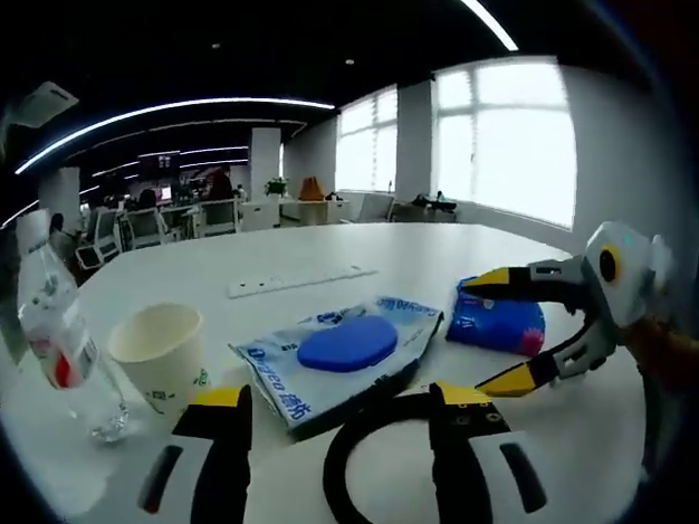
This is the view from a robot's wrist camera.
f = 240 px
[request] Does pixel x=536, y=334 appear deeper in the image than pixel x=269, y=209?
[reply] no
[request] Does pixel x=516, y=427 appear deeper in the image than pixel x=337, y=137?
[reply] no
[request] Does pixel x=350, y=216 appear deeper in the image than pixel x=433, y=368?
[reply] yes
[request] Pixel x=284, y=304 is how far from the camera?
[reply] 340 millimetres
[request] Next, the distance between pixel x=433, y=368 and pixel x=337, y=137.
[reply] 4980 millimetres
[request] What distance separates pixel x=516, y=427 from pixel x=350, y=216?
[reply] 3429 millimetres
